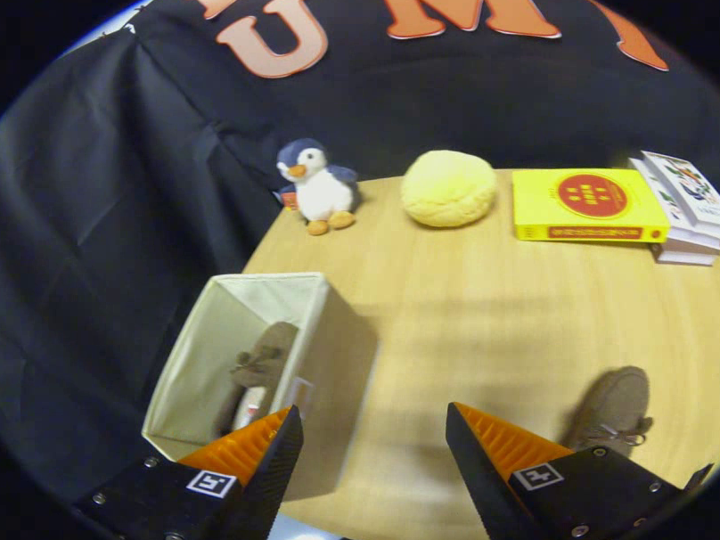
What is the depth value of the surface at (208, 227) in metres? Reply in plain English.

Approximately 0.923 m.

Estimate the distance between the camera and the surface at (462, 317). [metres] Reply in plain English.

Roughly 0.369 m.

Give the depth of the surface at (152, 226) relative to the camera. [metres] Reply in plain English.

Its depth is about 0.760 m.

